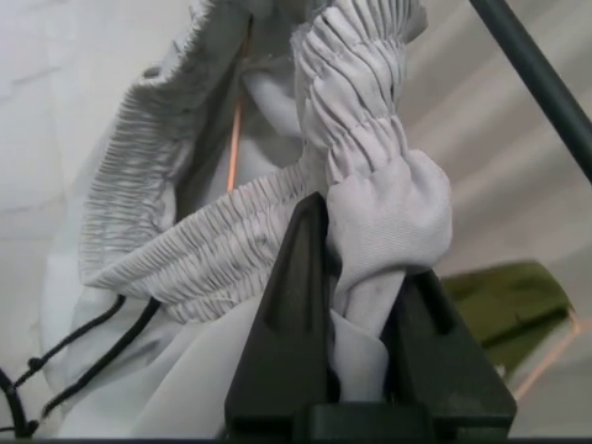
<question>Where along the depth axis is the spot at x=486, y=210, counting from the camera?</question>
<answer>Somewhere near 102.7 centimeters.</answer>
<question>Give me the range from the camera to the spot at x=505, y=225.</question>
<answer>The spot at x=505, y=225 sits about 99.1 centimeters away.</answer>
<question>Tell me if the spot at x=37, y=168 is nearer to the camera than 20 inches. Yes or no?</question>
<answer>no</answer>
